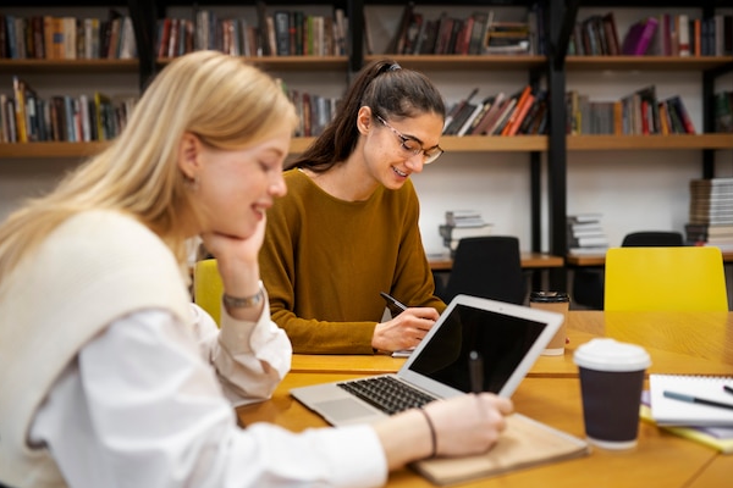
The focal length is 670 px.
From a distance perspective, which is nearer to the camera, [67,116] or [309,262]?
[309,262]

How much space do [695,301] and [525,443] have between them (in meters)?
1.68

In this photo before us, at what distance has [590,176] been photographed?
4.48 m

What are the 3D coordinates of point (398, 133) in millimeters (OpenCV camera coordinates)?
(83, -284, 1722)

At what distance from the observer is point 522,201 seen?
14.6 feet

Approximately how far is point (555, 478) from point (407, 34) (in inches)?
141

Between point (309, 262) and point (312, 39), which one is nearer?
point (309, 262)

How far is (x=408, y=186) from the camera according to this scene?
1986 millimetres

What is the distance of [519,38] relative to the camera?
4.10 m

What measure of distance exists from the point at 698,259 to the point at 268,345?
174cm

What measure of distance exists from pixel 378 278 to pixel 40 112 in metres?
2.90

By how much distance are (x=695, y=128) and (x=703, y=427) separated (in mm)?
4078

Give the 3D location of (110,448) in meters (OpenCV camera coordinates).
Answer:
(-0.26, 0.20, 0.67)

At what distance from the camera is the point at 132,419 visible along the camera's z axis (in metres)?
0.67

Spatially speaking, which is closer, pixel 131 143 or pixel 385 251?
pixel 131 143

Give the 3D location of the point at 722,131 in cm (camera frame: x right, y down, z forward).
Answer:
(229, -73, 431)

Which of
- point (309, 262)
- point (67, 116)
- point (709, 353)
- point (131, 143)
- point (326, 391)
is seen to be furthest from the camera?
point (67, 116)

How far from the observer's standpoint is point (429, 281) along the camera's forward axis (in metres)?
1.97

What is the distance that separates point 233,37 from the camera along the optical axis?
3.95m

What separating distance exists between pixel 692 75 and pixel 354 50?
7.63 ft

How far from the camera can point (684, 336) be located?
1.68 metres

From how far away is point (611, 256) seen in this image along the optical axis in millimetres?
2298

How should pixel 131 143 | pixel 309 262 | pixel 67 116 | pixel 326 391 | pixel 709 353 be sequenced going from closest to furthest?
pixel 131 143 < pixel 326 391 < pixel 709 353 < pixel 309 262 < pixel 67 116
